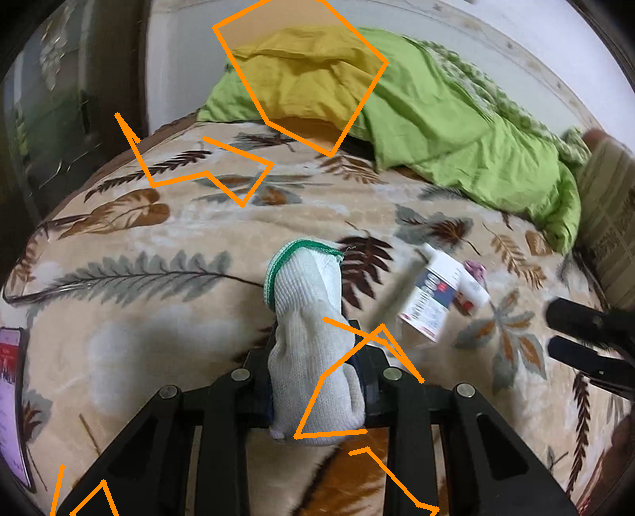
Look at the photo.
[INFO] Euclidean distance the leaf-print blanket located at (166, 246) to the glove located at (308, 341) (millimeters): 199
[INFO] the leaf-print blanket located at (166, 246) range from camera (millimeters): 208
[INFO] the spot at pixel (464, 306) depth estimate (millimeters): 221
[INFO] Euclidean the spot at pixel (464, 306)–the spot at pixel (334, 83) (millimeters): 434
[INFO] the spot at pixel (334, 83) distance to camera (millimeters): 371
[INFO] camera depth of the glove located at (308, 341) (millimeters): 79
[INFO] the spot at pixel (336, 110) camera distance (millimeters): 377
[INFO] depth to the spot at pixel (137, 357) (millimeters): 128
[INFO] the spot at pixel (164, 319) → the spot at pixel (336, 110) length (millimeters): 417
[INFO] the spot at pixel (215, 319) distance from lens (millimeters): 167
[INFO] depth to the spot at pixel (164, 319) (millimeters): 156
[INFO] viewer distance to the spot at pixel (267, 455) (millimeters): 108
